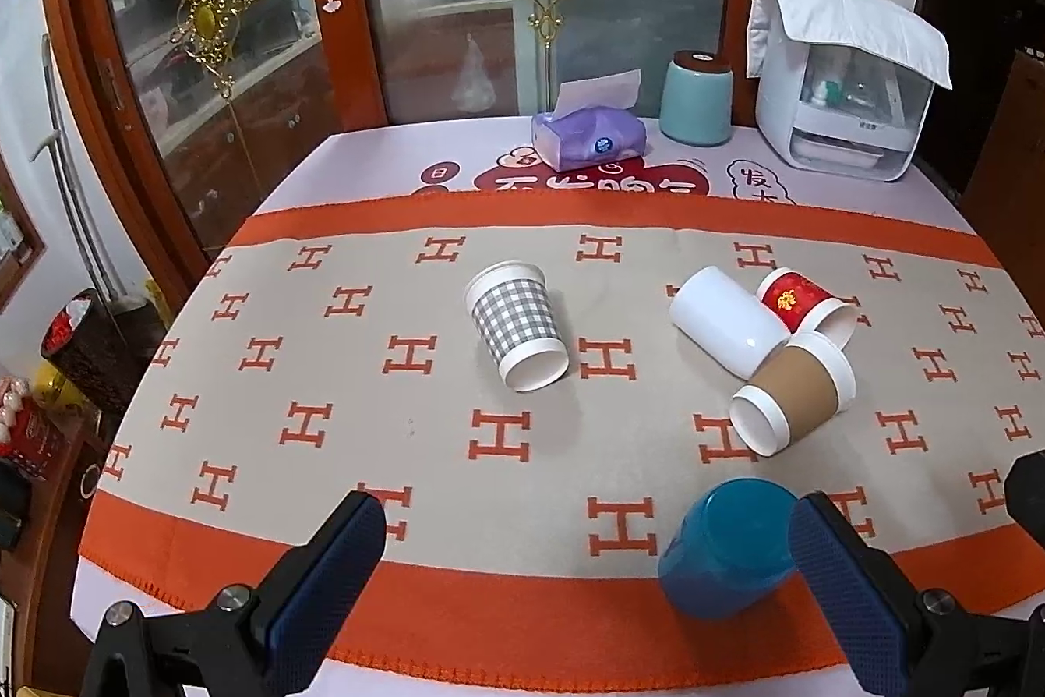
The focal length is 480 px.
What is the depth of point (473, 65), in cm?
70.2
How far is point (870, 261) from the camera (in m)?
0.500
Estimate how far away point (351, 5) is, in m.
0.564
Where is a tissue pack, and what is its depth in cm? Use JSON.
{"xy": [590, 136], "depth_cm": 58.5}
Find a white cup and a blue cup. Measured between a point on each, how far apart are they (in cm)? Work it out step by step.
White cup: pixel (715, 313), depth ≈ 37.6 cm
Blue cup: pixel (729, 555), depth ≈ 20.4 cm
Difference in the image plane ≈ 13.5 cm
Depth difference = 37.6 - 20.4 = 17.2 cm
Straight-line distance = √(difference in the image plane² + depth difference²) = √(13.5² + 17.2²) = 21.9 cm
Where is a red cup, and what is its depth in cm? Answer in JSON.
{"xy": [806, 309], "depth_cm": 36.3}
